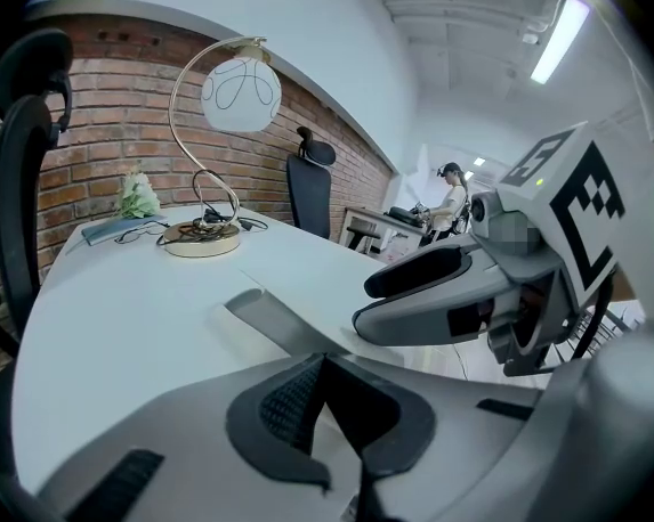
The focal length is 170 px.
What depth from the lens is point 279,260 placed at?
0.309m

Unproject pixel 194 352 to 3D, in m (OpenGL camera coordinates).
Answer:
(-0.113, -0.077, -0.113)

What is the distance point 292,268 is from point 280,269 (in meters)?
0.023

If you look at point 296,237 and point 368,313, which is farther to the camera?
point 296,237

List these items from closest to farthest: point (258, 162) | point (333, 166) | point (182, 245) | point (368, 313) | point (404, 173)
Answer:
1. point (368, 313)
2. point (182, 245)
3. point (258, 162)
4. point (333, 166)
5. point (404, 173)

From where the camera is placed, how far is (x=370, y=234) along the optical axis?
1.183 m

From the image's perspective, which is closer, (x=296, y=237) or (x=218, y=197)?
(x=296, y=237)

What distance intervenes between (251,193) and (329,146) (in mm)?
536

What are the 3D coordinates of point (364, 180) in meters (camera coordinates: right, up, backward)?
(0.429, 0.922, -1.864)

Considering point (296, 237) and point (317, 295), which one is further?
point (296, 237)

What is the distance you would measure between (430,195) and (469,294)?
4440 millimetres

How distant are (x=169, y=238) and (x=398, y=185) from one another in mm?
3000

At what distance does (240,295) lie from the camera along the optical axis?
0.642ft

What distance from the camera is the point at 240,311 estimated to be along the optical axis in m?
0.172

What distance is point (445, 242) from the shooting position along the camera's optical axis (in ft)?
0.463

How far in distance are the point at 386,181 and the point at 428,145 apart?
117.2 centimetres

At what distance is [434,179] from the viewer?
3.349 meters

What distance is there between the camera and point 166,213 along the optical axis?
1.364 feet

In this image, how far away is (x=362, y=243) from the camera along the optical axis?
2658mm

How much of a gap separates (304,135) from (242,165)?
1.110 feet

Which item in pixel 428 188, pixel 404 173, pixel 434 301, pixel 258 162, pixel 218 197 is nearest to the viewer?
pixel 434 301

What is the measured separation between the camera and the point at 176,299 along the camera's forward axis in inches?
6.24

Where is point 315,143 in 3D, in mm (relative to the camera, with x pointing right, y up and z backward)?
(-58, 632, -827)
